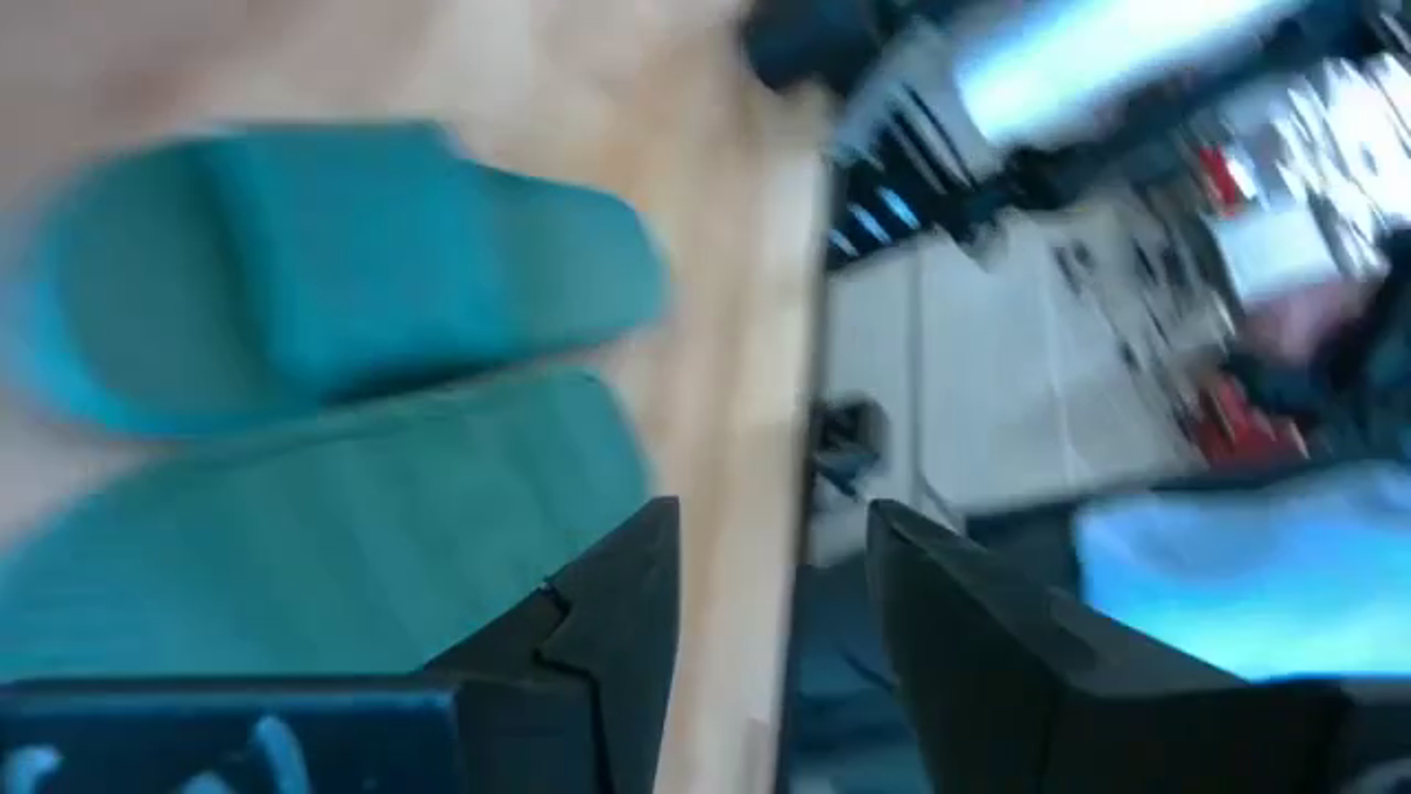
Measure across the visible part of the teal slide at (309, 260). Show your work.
Real size ≈ 23.0 cm
Endpoints: (27, 328), (599, 191)
Apparent size = sqrt((599 - 27)^2 + (328 - 191)^2) = 588 px
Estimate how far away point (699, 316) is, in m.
0.42
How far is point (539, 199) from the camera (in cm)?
32.7
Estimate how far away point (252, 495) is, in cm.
17.8
